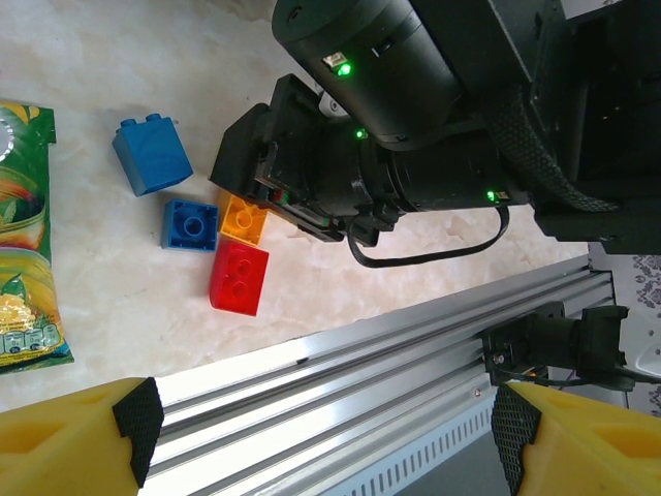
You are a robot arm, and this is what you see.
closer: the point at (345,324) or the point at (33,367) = the point at (33,367)
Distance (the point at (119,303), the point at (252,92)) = 189 millimetres
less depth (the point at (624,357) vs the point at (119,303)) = the point at (119,303)
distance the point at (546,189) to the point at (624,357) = 384 millimetres
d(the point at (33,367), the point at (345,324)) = 231 millimetres
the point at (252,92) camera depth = 326 millimetres
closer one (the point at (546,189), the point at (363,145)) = the point at (546,189)
